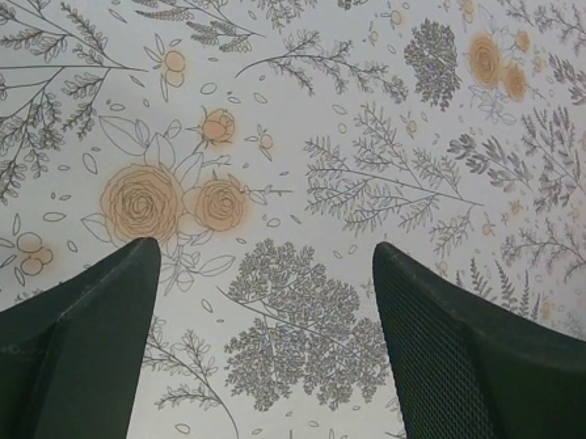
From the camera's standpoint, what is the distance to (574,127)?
1.543ft

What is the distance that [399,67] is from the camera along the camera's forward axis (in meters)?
0.335

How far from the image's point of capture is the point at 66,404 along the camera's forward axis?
8.5 cm

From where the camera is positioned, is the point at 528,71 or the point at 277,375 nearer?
the point at 277,375

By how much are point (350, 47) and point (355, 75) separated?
17 millimetres

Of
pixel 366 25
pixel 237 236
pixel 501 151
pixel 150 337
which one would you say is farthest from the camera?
pixel 501 151

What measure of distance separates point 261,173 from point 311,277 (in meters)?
0.067

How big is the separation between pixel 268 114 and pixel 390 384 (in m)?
0.186

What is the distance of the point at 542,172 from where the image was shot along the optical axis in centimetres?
43.8

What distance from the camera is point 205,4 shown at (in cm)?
25.2

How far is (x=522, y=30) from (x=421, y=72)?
13.6cm

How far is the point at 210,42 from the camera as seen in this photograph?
254mm

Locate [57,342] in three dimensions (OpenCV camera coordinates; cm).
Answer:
(-3.7, 1.9, 8.0)

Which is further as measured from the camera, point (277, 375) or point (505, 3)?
point (505, 3)

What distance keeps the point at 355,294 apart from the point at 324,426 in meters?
0.078

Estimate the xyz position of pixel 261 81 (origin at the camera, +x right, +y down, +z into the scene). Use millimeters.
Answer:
(-17, -74, 273)

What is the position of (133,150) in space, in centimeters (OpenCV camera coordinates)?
(-7.4, -3.2, 23.3)

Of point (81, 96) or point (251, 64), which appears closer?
point (81, 96)

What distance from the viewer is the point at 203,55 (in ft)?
0.828

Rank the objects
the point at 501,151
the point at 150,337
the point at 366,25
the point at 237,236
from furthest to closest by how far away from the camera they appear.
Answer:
the point at 501,151 → the point at 366,25 → the point at 237,236 → the point at 150,337

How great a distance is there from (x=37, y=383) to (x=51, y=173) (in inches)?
6.25

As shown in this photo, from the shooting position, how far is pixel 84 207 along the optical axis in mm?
220

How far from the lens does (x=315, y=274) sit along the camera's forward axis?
29.7 centimetres
